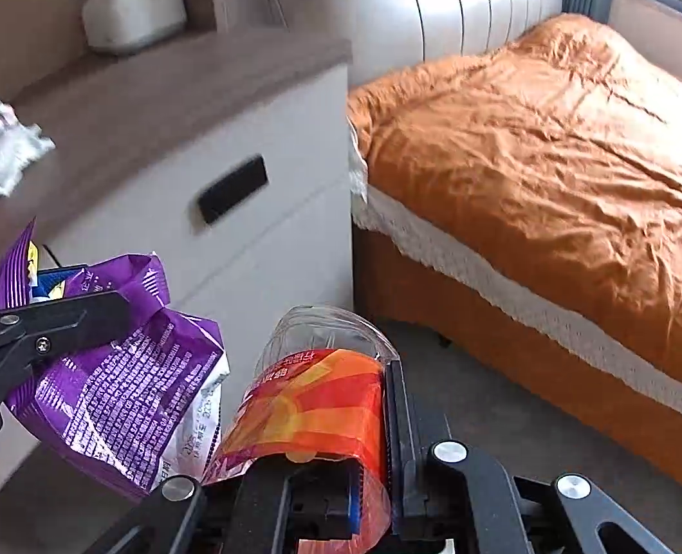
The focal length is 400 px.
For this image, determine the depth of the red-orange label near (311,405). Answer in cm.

about 9.1 centimetres

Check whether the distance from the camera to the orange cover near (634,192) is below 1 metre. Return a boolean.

true

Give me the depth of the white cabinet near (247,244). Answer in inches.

about 15.9 inches

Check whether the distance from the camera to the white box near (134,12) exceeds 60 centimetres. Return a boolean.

false

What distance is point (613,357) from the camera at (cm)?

about 54.0 centimetres

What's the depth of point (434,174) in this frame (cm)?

about 64.6 centimetres

